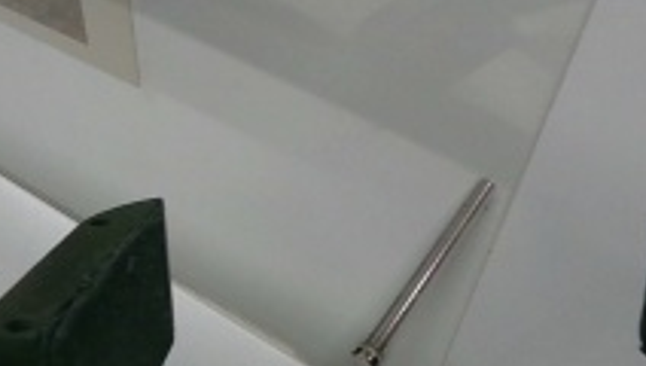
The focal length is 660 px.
Input: In this picture, how far from the camera is the spot at pixel (391, 41)?
Output: 214 mm
Input: In this picture, how far from the camera is the spot at pixel (507, 358)?
Output: 148 mm
Input: In this picture, how far from the camera is the spot at pixel (28, 184)?
Output: 183 mm
Input: In this picture, how far from the camera is the spot at pixel (163, 62)?
Output: 210 mm
Input: In this picture, how far from the camera is the spot at pixel (278, 111)?
Output: 197 mm
Input: In this picture, how far from the camera is the spot at pixel (370, 178)?
Output: 181 mm
Input: Estimate the real-world distance between the spot at pixel (163, 62) and the spot at pixel (28, 184).
Output: 55 mm
